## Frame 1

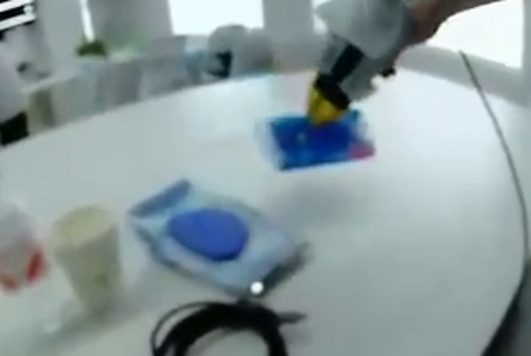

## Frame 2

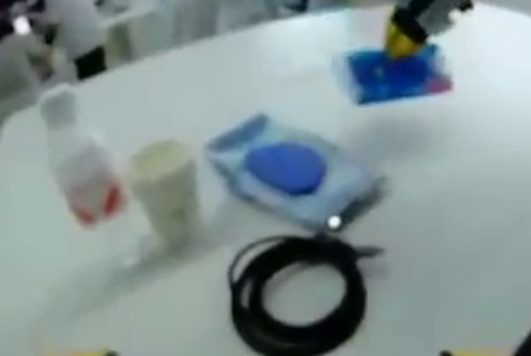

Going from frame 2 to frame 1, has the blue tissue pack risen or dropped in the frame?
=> Dropped.
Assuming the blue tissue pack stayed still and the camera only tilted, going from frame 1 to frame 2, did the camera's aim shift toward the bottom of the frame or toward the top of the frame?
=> Toward the bottom of the frame.
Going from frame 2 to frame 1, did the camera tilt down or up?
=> Up.
